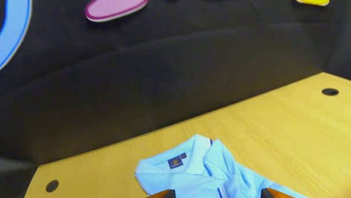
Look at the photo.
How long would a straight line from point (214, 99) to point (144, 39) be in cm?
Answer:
23.6
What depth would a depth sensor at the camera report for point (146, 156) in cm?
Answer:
40.4
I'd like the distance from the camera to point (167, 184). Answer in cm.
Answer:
29.5
